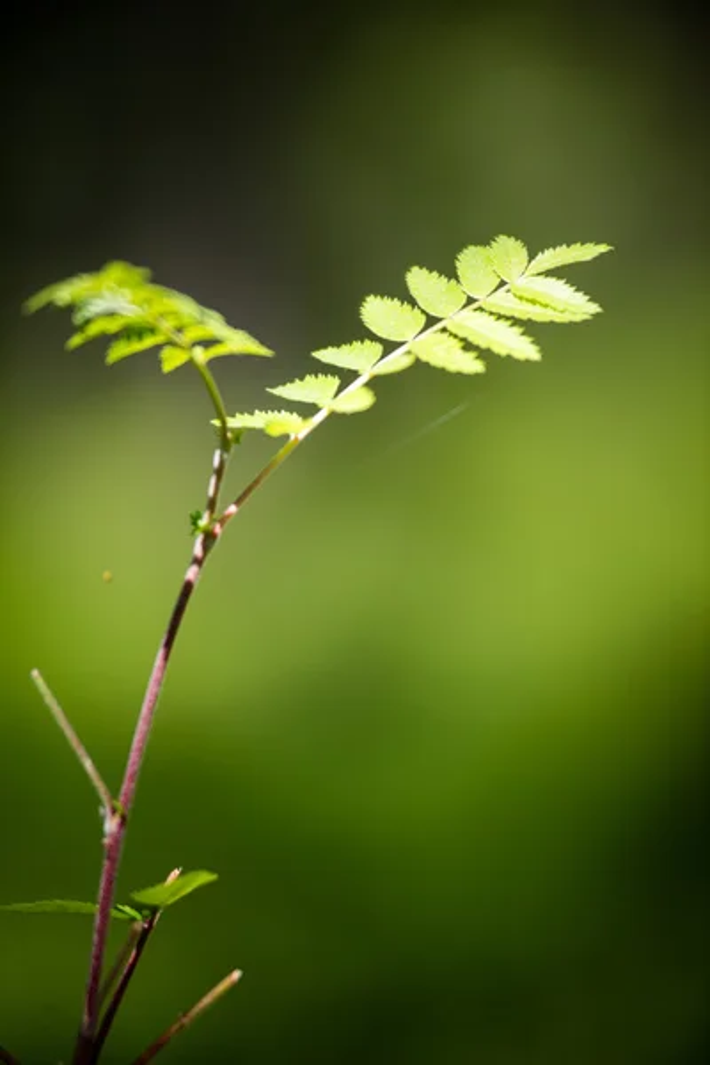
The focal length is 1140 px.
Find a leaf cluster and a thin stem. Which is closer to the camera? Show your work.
Leaf cluster: pixel (441, 339), depth ≈ 28.9 cm
Thin stem: pixel (128, 973), depth ≈ 24.3 cm
Comparison: 24.3 < 28.9
Closer to the camera: thin stem
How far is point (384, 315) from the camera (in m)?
0.304
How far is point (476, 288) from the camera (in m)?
0.298
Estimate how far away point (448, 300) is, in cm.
29.9
